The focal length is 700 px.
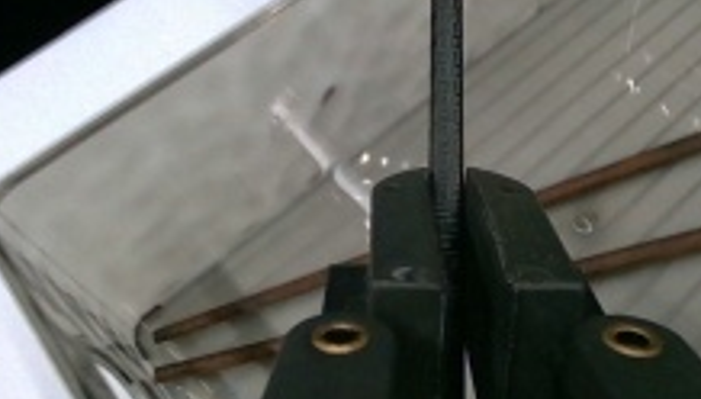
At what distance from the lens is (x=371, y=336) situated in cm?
6.9

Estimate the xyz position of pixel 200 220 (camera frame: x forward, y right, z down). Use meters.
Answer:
(0.218, -0.046, 0.006)

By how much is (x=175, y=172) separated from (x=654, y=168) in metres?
0.148

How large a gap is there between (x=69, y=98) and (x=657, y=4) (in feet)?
0.780

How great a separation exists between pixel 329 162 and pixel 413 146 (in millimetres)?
30

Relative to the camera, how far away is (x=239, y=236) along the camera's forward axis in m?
0.235

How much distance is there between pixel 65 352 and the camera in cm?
14.2

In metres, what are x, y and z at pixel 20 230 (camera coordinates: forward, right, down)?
(0.172, -0.080, 0.007)

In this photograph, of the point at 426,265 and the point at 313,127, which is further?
the point at 313,127

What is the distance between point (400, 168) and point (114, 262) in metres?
0.096

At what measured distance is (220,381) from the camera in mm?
211

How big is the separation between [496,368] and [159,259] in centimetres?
15.9

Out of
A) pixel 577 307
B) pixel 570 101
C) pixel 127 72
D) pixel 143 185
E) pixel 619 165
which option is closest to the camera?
pixel 577 307

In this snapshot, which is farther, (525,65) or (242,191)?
(525,65)

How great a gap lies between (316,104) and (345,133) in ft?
0.069

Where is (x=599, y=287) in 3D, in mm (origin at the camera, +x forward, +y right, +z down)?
(203, 73, 26)

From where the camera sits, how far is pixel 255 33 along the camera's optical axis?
18.7 centimetres

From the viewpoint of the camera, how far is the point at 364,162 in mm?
244

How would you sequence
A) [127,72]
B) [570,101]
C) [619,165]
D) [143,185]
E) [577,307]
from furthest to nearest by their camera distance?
[127,72], [570,101], [619,165], [143,185], [577,307]

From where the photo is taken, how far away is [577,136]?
23.3 centimetres

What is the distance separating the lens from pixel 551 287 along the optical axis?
7.1 centimetres

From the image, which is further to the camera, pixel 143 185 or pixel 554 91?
pixel 554 91

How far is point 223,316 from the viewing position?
21.8 centimetres
